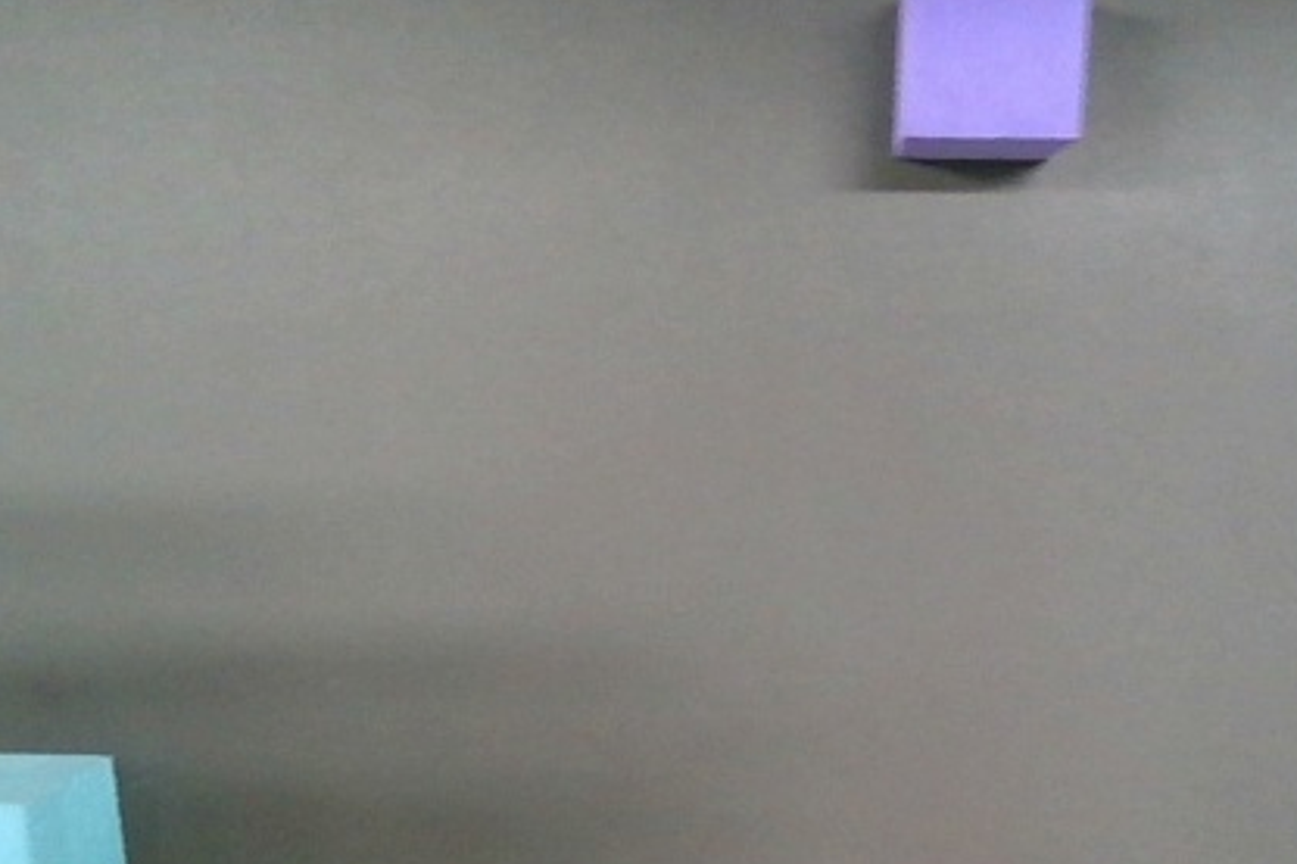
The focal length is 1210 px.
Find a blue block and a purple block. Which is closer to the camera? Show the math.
Blue block: at (14, 837), depth ≈ 50.8 cm
Purple block: at (989, 20), depth ≈ 41.5 cm
Depths: 41.5 < 50.8
Closer to the camera: purple block
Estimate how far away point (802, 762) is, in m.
0.536
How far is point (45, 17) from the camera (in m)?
0.483
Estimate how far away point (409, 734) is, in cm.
54.5
